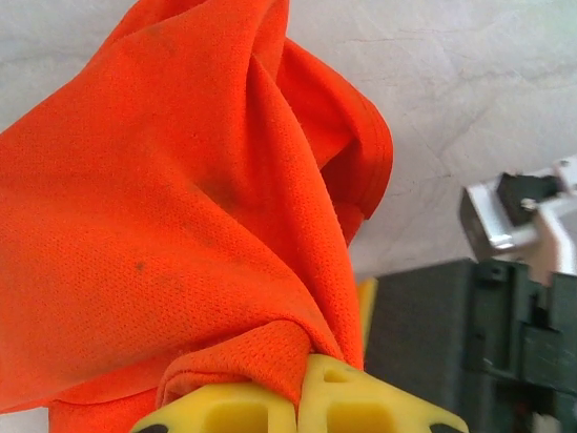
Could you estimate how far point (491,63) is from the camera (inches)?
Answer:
13.2 in.
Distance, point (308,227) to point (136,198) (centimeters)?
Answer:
5.1 cm.
